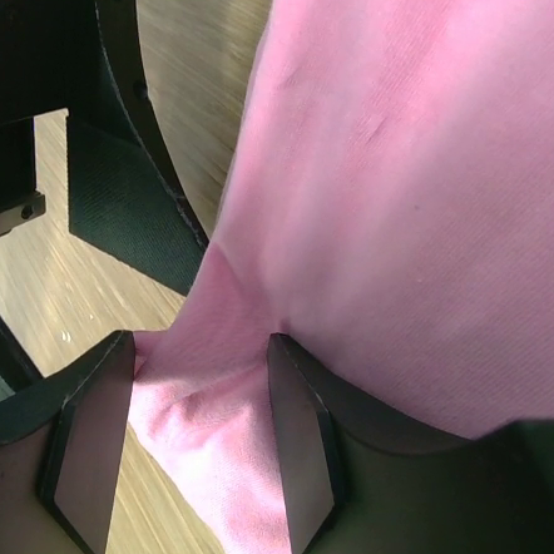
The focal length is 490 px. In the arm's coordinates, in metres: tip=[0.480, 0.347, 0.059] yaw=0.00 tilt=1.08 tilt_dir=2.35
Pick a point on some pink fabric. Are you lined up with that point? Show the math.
Pink fabric: pixel (412, 226)
Going straight down, the gripper lands at: (198, 340)
Error right in the picture ~ 0.056 m
Error up in the picture ~ 0.038 m
Picture right, in the arm's axes = (cos(yaw), sin(yaw)) = (cos(0.00), sin(0.00)) = (1.000, 0.000)
Picture up, in the arm's axes = (-sin(yaw), cos(yaw)) = (0.000, 1.000)
Move = error right * picture right + error up * picture up = 0.056 * (1.000, 0.000) + 0.038 * (0.000, 1.000) = (0.056, 0.038) m
New position = tip + move = (0.480, 0.347) + (0.056, 0.038) = (0.536, 0.385) m
Distance to move = sqrt(0.056**2 + 0.038**2) = 0.068 m
Lined up (within 0.02 m)? 0.068 >= 0.02, so no
